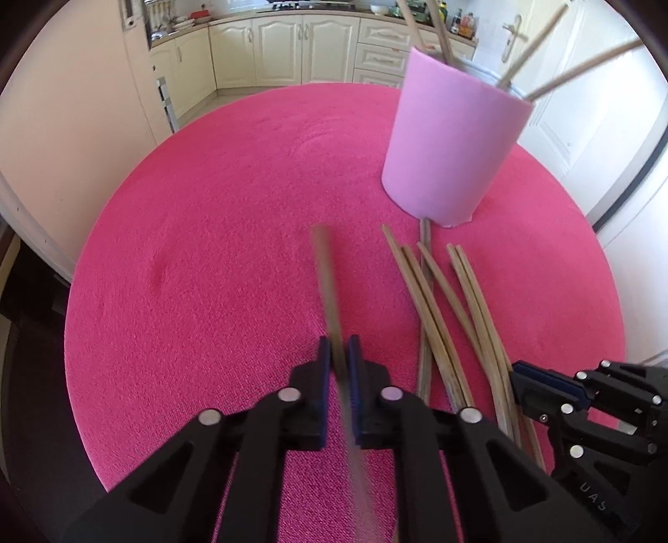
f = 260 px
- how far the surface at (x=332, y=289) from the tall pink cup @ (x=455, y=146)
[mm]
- ~104 mm
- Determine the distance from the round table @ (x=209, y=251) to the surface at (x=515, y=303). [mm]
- ~204 mm
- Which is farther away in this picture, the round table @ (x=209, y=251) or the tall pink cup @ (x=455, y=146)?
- the round table
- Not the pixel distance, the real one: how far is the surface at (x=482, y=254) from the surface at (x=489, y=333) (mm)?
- ~62 mm
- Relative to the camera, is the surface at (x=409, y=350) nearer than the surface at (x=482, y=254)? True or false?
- true
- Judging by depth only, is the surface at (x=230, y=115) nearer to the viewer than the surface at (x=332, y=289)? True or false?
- false
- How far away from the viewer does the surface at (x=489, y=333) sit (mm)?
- ~127 mm
